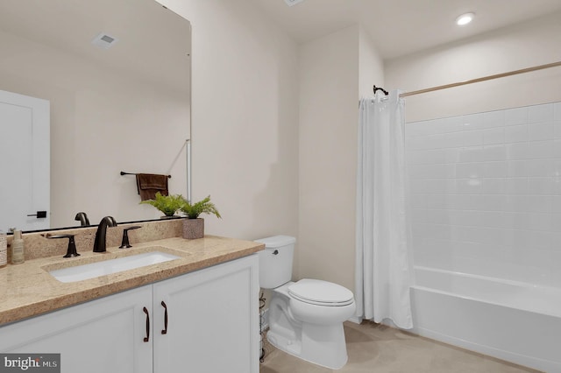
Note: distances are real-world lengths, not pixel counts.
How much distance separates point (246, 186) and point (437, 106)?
7.12 feet

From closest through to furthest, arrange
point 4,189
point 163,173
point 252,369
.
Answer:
point 4,189 → point 252,369 → point 163,173

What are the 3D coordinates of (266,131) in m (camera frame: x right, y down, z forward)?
(-0.12, -0.46, 2.33)

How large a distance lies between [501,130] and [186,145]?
2759mm

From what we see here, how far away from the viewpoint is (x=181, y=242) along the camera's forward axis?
1472 millimetres

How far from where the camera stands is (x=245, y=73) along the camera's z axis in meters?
2.13

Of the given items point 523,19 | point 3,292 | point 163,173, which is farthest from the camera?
point 523,19

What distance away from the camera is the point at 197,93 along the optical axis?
174 cm

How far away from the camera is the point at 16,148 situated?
3.52 feet

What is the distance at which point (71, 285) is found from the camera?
0.81 m

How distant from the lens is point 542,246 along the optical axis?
2.35m

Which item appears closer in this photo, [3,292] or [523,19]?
[3,292]

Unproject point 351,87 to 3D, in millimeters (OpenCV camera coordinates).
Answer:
(631, -878, 2436)

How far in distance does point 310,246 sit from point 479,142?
190 centimetres

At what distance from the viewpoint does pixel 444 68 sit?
109 inches

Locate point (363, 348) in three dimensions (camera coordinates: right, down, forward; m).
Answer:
(0.61, 1.19, 2.02)

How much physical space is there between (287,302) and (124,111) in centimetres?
168

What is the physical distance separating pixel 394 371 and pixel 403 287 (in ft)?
2.10

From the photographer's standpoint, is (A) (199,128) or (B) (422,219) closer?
(A) (199,128)

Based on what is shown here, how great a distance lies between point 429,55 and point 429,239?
1901mm

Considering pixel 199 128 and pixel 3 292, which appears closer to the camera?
pixel 3 292

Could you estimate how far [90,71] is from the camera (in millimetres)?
1295

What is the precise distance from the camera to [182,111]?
165 centimetres
